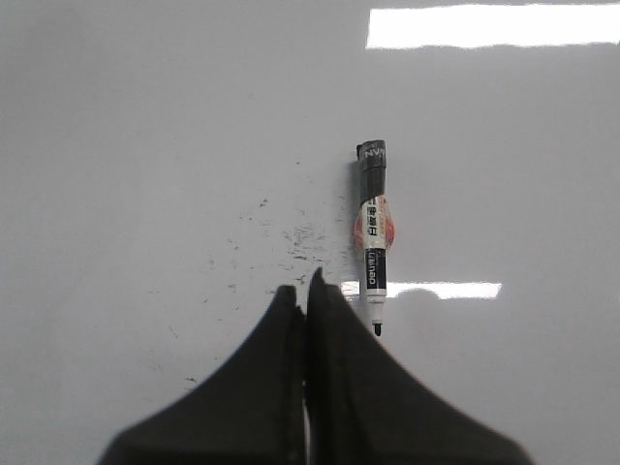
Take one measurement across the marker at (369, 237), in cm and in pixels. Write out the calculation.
Physical size ≈ 2.6 cm
Opposite edges: (356, 237), (392, 237)
Size in the image = 392 − 356 = 36 px
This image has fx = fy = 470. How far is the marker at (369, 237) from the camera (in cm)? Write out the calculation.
Depth = focal length × physical size / size in the image = 470 × 2.6 / 36 = 33.9 cm
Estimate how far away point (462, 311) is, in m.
0.34
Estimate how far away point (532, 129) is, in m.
0.36
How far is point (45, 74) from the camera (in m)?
0.38
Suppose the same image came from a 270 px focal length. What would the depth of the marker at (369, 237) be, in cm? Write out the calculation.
Depth = focal length × physical size / size in the image = 270 × 2.6 / 36 = 19.5 cm
